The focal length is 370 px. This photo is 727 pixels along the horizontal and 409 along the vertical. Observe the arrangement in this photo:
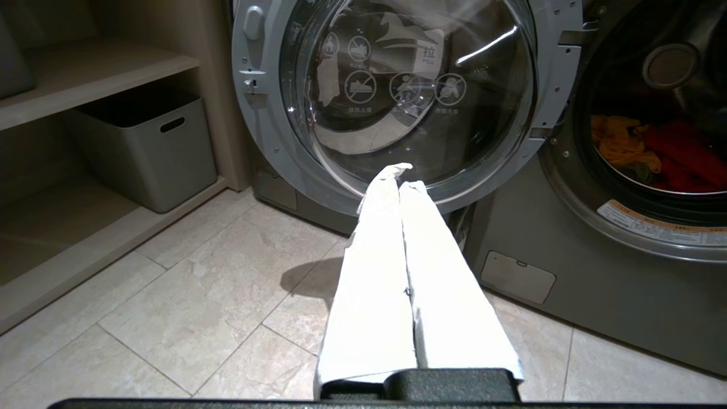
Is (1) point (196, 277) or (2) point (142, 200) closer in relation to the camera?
(1) point (196, 277)

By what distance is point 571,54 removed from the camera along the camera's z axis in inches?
22.41

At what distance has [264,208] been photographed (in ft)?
4.08

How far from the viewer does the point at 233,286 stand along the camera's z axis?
983 millimetres

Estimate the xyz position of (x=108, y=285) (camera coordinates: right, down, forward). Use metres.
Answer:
(-0.665, 0.205, 0.976)

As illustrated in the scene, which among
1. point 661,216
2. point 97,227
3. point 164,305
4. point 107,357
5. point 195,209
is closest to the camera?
point 661,216

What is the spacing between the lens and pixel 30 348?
2.765 ft

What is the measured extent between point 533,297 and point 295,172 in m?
0.66

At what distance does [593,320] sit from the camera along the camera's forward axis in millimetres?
857

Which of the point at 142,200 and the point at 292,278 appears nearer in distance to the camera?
the point at 292,278

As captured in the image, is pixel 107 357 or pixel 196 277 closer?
pixel 107 357

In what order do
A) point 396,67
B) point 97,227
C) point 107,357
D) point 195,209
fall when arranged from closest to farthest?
point 396,67 < point 107,357 < point 97,227 < point 195,209

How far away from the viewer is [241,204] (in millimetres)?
1259

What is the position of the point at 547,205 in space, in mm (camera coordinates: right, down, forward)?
(384, -4, 766)

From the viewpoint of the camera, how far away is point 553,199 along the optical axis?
2.469 feet

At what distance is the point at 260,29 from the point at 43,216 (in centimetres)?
105.2

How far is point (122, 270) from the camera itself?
1.02 meters

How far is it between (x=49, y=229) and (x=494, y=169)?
122.1 centimetres

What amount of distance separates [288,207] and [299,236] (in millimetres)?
112

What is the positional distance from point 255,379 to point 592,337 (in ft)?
2.57

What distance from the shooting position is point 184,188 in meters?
1.16

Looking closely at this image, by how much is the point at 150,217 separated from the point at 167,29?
1.800ft

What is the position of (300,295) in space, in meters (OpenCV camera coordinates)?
(-0.159, 0.228, 0.965)
